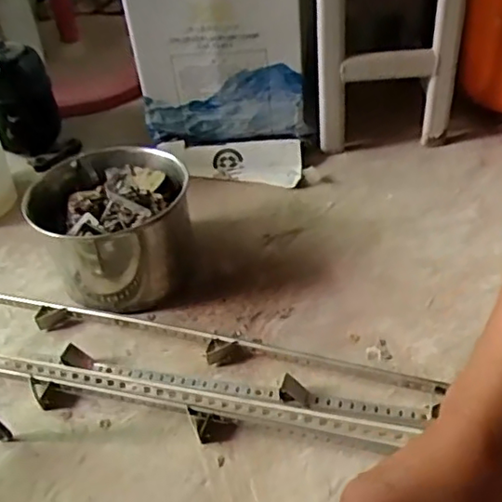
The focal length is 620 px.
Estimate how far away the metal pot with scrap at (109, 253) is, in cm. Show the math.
Edge pixels: (24, 219), (190, 219)
True size: about 21.0 cm
Size in pixels = 190 - 24 = 166 px
Distance = focal length * true size / size in pixels = 620 * 21.0 / 166 = 78.4 cm
